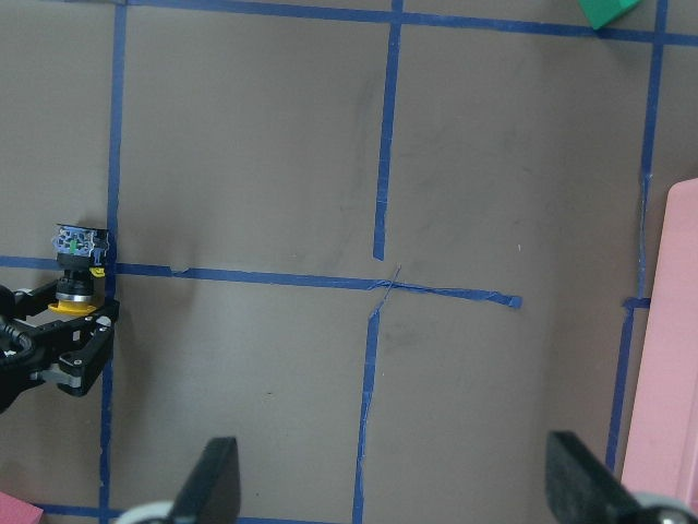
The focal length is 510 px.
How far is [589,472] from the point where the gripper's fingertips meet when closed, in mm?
61

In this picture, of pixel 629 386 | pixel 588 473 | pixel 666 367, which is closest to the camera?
pixel 588 473

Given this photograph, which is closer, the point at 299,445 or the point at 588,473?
the point at 588,473

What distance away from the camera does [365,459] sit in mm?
479

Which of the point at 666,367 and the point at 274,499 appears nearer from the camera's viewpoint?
the point at 666,367

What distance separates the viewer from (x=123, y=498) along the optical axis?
0.480m

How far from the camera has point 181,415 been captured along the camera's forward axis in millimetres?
474

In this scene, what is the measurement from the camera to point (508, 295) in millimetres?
466

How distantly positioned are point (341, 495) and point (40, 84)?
1.523ft

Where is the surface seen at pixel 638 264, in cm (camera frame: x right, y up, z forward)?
(26.5, -0.1, 46.4)

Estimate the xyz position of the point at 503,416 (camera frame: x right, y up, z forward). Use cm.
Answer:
(14.4, -14.3, 47.6)

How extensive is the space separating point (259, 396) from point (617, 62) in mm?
443

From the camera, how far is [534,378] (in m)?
0.473

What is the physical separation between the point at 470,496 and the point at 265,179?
0.354 m

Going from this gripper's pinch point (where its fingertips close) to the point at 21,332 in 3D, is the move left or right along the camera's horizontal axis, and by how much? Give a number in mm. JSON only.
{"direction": "left", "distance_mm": 250}

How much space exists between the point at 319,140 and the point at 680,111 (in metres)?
0.325

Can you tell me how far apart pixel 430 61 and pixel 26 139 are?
36.6 cm

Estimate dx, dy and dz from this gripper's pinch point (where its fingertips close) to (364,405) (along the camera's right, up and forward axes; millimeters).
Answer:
(1, -75, 314)

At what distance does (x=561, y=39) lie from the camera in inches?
17.56

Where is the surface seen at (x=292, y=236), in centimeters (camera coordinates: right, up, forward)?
(-5.2, 2.5, 46.0)

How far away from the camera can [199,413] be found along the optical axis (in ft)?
1.554

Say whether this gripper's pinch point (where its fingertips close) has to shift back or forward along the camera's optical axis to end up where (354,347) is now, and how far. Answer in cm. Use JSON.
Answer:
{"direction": "forward", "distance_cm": 30.9}

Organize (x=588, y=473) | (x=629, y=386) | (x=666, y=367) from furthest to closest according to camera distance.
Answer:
(x=629, y=386) > (x=666, y=367) > (x=588, y=473)

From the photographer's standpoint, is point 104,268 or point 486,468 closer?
point 104,268

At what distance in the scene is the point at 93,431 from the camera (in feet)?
1.557

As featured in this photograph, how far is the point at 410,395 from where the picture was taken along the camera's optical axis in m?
0.474

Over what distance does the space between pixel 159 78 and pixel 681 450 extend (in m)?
0.531
